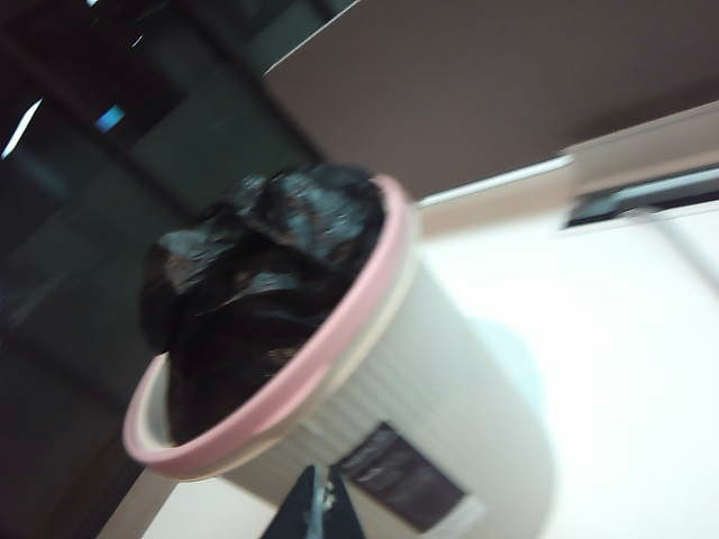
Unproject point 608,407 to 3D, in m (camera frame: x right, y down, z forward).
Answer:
(0.203, 0.117, 0.431)

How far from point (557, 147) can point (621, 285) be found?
27.6 cm

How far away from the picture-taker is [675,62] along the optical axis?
22.29 inches

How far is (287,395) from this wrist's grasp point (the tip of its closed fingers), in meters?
0.158

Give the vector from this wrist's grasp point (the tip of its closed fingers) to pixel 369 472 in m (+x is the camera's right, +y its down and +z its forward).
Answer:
(0.011, 0.080, 0.197)

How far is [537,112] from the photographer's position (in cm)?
69.3

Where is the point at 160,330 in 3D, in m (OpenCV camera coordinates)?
(-0.133, 0.041, 0.332)

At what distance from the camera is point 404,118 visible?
31.78 inches

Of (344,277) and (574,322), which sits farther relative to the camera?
(574,322)

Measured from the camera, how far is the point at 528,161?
762 mm

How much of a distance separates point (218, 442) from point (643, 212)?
20.42 inches

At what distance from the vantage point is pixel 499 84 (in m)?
0.685

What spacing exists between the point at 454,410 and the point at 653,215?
39.5cm

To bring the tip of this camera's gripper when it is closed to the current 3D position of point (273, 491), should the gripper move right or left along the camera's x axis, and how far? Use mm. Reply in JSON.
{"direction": "left", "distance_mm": 47}

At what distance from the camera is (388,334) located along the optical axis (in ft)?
0.844

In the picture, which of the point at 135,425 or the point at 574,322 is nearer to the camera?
the point at 135,425

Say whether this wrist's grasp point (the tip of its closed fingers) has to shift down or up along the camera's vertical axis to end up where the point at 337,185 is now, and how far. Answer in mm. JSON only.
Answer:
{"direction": "up", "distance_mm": 91}

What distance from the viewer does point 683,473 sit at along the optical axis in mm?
359

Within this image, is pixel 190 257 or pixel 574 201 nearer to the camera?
pixel 190 257

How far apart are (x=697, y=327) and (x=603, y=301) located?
0.095 m

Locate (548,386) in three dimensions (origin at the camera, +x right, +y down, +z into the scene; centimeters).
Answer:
(17.2, 11.2, 48.4)

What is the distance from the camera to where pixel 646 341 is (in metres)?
0.453

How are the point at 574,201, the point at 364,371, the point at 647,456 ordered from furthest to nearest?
the point at 574,201 → the point at 647,456 → the point at 364,371

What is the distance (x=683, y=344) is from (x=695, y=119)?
0.286m

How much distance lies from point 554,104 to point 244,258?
51.9 cm

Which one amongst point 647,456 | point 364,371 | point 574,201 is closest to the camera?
point 364,371

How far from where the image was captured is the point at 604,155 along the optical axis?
0.650 meters
